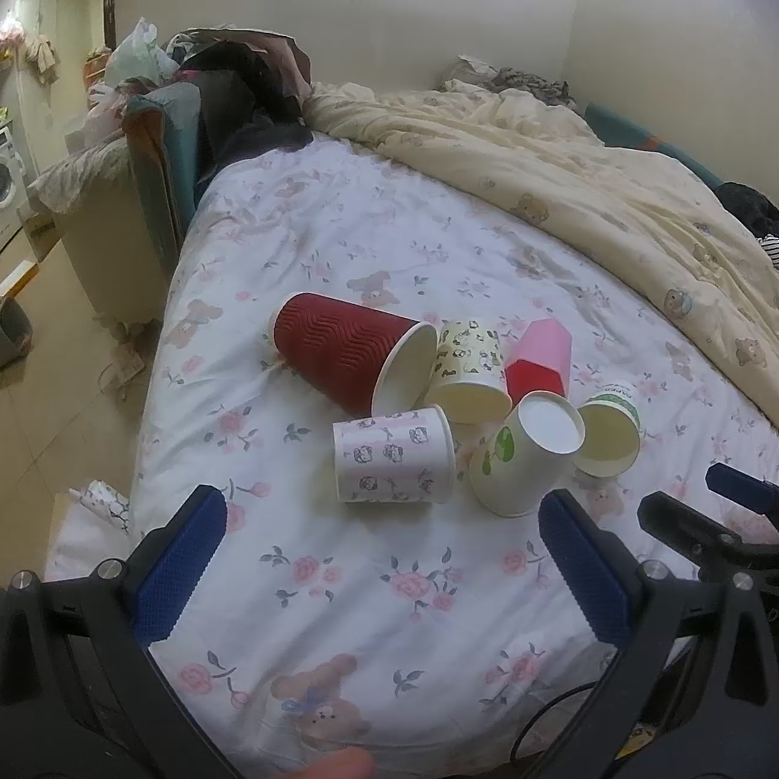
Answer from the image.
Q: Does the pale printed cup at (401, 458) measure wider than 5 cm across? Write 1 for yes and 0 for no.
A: 1
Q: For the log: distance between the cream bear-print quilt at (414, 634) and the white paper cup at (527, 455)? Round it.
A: 14 cm.
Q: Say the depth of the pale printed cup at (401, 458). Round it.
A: 22 cm.
